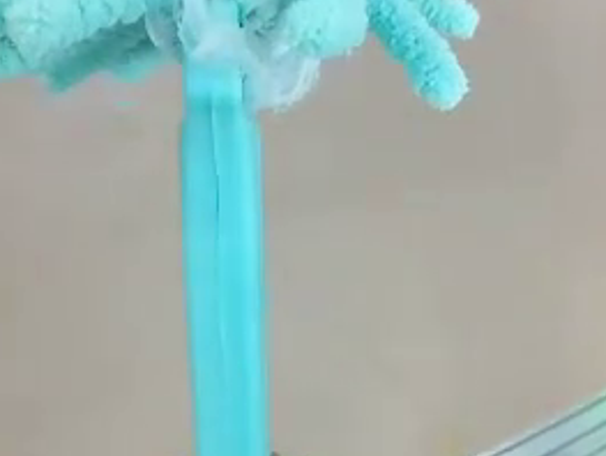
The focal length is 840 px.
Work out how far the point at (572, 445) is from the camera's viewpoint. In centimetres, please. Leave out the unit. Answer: 87.9
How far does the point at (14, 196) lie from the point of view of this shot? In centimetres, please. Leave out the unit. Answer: 49.7
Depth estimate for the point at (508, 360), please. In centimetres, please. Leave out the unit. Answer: 65.0
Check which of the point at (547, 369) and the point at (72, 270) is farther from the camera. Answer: point at (547, 369)
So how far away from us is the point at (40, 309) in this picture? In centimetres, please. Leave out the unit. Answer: 51.1
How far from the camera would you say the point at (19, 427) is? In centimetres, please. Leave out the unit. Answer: 51.5
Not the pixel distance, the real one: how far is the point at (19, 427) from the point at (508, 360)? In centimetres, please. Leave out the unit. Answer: 37.7
